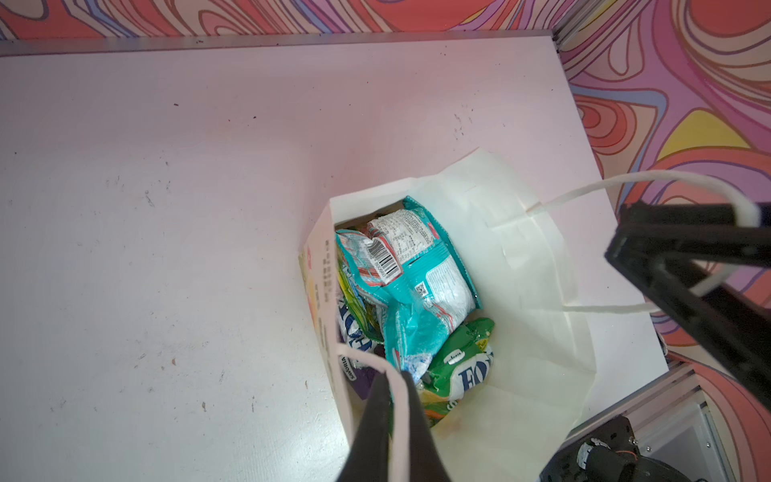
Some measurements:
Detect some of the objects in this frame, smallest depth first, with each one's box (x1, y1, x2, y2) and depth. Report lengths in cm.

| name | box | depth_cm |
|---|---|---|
| teal snack bag | [337, 197, 481, 383] | 25.7 |
| green snack bag | [337, 247, 383, 343] | 26.4 |
| green snack bag | [419, 318, 494, 426] | 27.5 |

